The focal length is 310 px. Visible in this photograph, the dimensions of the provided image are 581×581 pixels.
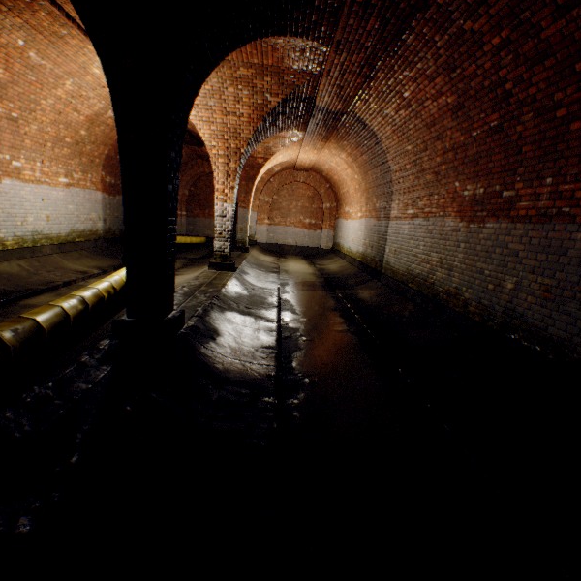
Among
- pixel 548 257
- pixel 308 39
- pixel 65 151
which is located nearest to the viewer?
pixel 548 257

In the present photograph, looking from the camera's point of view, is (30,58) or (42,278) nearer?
(30,58)

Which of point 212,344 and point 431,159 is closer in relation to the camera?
point 212,344

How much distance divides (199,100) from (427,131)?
16.1 ft

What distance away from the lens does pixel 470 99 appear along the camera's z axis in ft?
15.4

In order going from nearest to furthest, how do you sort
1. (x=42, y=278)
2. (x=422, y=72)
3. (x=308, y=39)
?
(x=308, y=39) < (x=422, y=72) < (x=42, y=278)

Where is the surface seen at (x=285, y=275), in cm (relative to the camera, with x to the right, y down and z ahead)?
(-20, -56, 1149)

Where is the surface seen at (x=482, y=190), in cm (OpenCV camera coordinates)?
(314, -164, 503)

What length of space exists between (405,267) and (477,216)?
9.36 feet

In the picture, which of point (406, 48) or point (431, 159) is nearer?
point (406, 48)

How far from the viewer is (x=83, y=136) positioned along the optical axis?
8.95 metres

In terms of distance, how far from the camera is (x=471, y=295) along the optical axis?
5.22 metres

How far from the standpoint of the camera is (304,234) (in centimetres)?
1846

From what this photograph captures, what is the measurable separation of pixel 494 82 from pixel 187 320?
535 centimetres

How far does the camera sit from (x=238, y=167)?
309 inches

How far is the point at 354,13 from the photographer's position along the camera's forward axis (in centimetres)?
398

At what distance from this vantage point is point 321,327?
242 inches

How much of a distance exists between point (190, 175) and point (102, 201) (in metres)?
7.13

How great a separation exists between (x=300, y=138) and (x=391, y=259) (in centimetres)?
546

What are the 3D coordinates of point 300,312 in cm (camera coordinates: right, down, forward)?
(23, 49, 705)

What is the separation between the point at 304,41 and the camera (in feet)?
15.7

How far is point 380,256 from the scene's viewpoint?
988 cm

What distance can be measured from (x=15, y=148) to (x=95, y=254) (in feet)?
11.9
